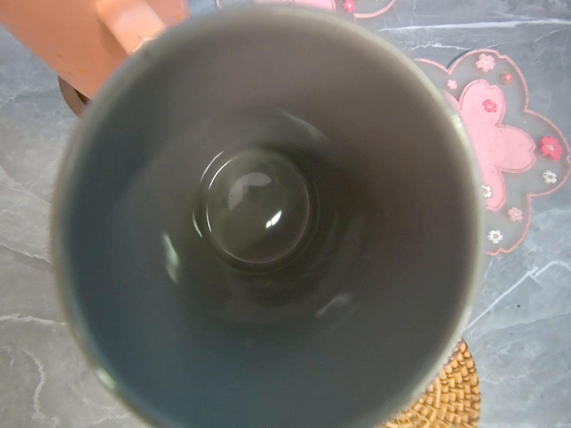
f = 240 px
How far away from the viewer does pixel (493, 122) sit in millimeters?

Pixel (493, 122) has a depth from the camera of 203 mm.

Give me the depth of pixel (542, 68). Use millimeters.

Pixel (542, 68) lies at roughly 217 mm from the camera.

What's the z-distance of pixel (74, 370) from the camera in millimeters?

Looking through the camera, pixel (74, 370) is about 147 mm away.

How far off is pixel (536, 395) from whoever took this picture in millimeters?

Pixel (536, 395) appears at a camera distance of 181 mm.

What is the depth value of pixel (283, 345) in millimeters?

In this image, the depth of pixel (283, 345) is roughly 79 mm.

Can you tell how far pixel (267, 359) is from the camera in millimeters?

Pixel (267, 359) appears at a camera distance of 78 mm.

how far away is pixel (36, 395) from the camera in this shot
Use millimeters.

From where the picture was taken, pixel (36, 395) is about 142 mm away.

